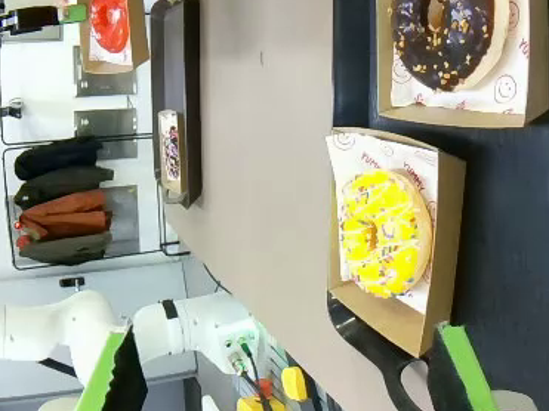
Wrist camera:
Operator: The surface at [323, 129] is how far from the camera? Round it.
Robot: 0.5 m
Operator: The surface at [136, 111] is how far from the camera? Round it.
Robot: 4.2 m
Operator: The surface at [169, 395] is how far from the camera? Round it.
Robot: 4.8 m
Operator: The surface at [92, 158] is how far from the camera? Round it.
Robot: 4.0 m
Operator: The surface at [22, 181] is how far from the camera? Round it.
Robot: 3.9 m
